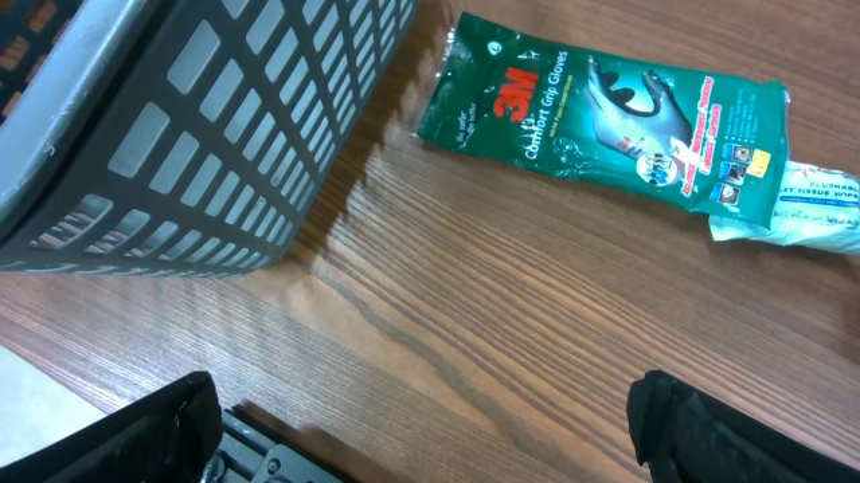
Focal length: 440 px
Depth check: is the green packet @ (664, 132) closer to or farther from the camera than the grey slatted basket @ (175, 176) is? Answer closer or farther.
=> farther
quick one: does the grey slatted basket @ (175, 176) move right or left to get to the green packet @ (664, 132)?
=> right
